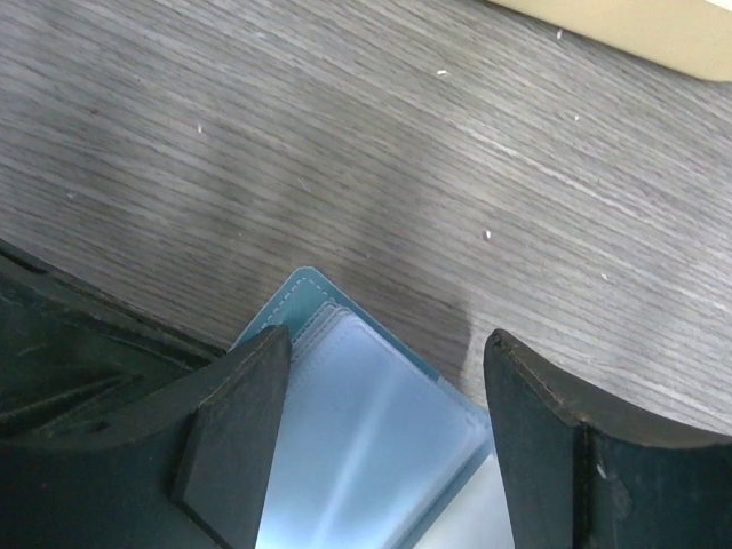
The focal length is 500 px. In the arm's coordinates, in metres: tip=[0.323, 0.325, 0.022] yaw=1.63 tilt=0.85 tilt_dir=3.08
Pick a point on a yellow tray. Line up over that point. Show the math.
Yellow tray: at (715, 39)
Going straight down, the gripper lands at: (381, 336)
Gap right in the image ~ 0.090 m
Gap up in the image ~ 0.087 m
Image right, in the arm's axes = (cos(yaw), sin(yaw)) = (cos(1.63), sin(1.63)) = (-0.059, 0.998)
Image up, in the arm's axes = (-sin(yaw), cos(yaw)) = (-0.998, -0.059)
Move = gap right * image right + gap up * image up = 0.090 * (-0.059, 0.998) + 0.087 * (-0.998, -0.059) = (-0.092, 0.085) m
Goal = tip + move = (0.323, 0.325) + (-0.092, 0.085) = (0.231, 0.410) m
Length of the move = sqrt((-0.092)**2 + 0.085**2) = 0.125 m
Already lined up (within 0.02 m)? 0.125 >= 0.02, so no
